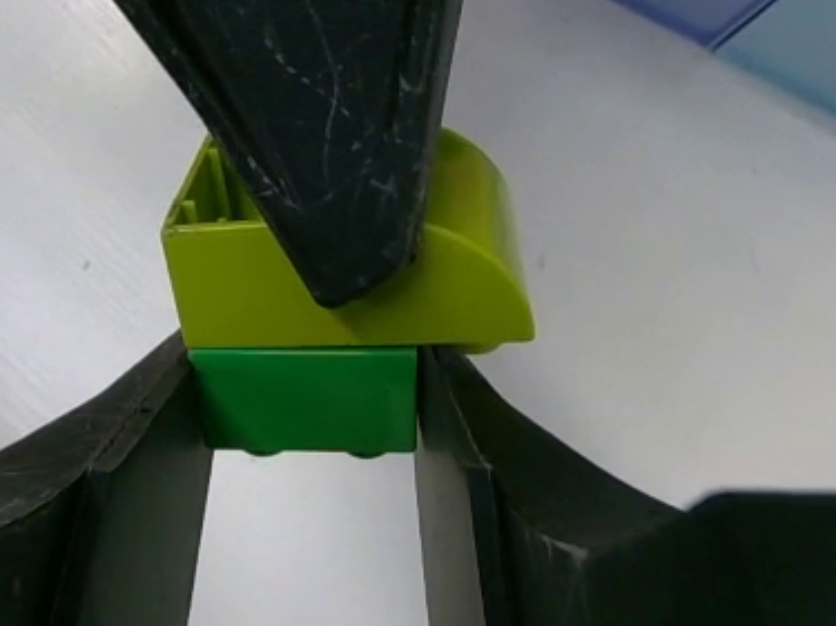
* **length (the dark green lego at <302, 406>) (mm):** 30
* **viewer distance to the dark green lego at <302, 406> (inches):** 5.0
